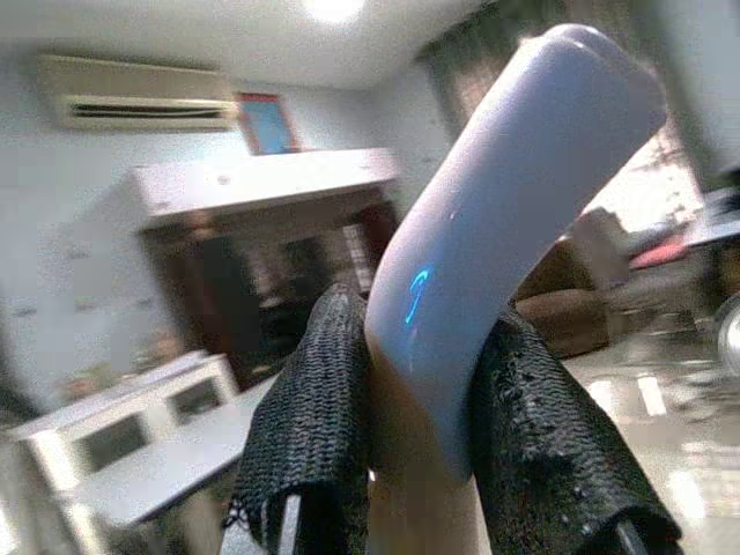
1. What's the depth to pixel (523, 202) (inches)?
2.7 in
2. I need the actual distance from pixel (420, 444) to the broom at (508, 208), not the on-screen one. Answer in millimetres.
40 mm
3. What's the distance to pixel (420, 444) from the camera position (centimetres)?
7.6 cm
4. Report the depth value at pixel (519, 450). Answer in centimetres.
5.8 cm
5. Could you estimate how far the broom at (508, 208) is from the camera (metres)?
0.069 m
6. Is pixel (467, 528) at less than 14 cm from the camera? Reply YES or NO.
YES
